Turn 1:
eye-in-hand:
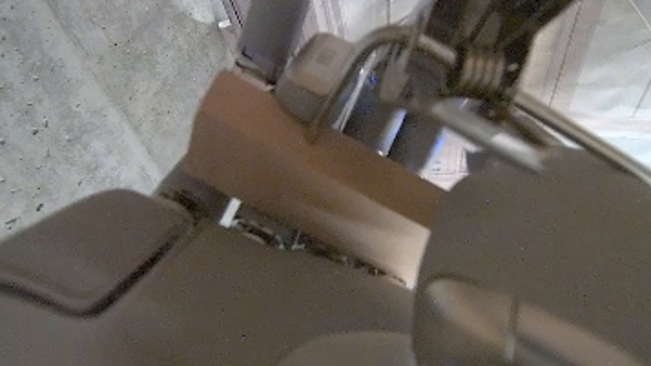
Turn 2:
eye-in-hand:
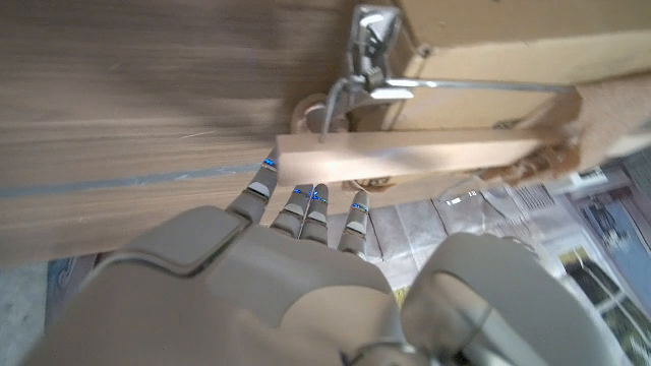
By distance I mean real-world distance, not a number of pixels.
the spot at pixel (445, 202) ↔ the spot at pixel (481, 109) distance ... 544 mm
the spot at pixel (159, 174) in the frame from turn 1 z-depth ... 766 mm
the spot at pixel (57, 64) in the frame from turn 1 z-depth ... 528 mm
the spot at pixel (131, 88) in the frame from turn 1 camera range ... 664 mm
